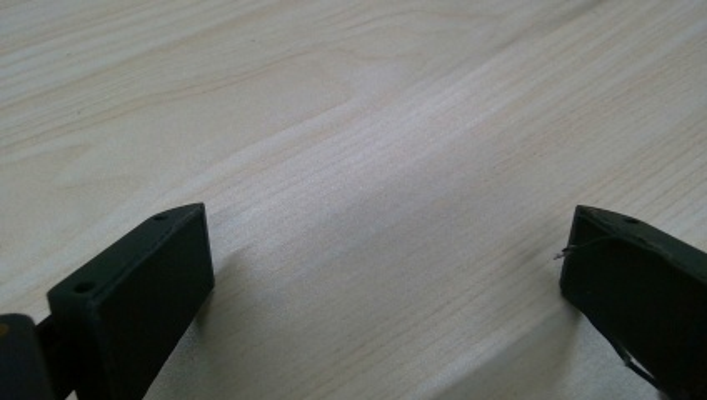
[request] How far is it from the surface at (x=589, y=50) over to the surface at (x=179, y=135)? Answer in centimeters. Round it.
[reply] 16 centimetres
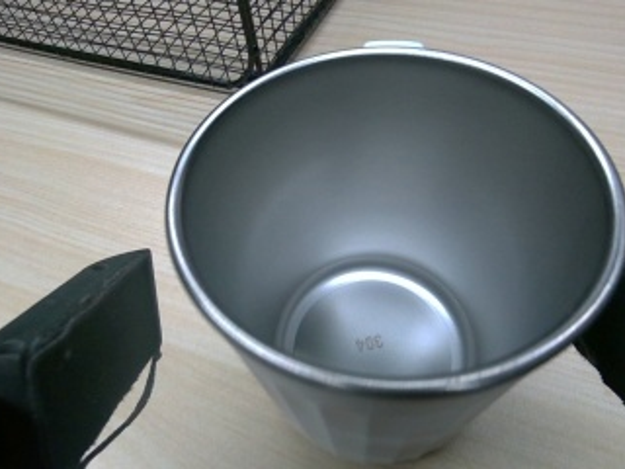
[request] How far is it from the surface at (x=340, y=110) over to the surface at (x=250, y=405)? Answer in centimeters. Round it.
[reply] 11 centimetres
